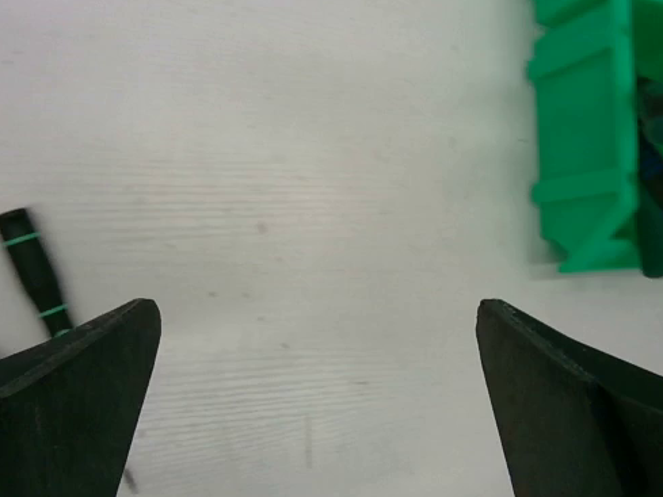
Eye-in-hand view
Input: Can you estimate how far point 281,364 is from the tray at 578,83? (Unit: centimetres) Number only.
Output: 26.0
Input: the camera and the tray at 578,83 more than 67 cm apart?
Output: no
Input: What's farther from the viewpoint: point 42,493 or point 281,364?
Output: point 281,364
